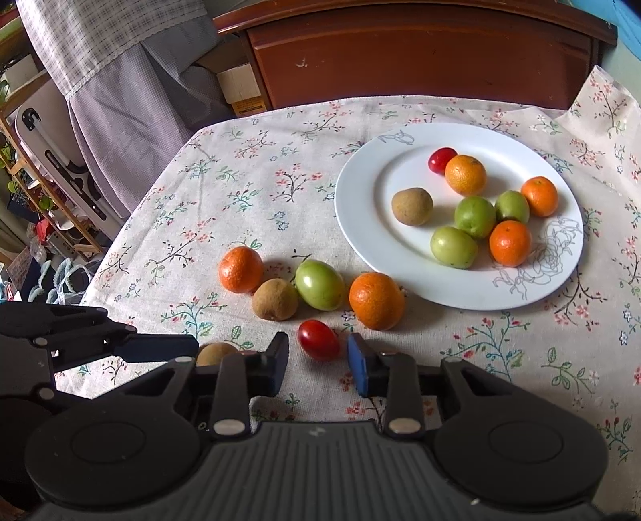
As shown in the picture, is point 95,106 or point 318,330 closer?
point 318,330

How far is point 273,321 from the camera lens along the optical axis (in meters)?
0.188

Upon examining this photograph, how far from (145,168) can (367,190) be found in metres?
0.527

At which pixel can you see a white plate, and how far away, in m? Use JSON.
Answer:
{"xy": [361, 225], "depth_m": 0.205}

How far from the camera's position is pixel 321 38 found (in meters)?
0.270

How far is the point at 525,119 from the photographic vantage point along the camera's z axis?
0.253m

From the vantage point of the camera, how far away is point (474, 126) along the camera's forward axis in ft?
0.795

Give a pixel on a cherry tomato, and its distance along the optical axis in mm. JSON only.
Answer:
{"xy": [319, 340], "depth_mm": 156}

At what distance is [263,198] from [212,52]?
47.0 centimetres

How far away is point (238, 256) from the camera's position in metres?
0.195

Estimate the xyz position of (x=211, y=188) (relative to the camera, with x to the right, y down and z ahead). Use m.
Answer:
(-0.116, -0.089, 0.304)

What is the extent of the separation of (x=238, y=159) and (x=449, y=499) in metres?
0.356

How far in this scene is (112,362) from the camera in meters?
0.195

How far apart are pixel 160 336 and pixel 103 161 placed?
558 millimetres

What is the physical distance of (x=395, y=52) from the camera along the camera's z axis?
266 mm

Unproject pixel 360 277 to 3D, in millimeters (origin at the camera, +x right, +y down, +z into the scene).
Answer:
(24, 5, 163)

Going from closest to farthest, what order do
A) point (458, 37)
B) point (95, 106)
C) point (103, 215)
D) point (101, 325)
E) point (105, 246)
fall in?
1. point (101, 325)
2. point (458, 37)
3. point (95, 106)
4. point (103, 215)
5. point (105, 246)

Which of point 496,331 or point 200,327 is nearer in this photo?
point 496,331

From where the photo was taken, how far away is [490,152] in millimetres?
228
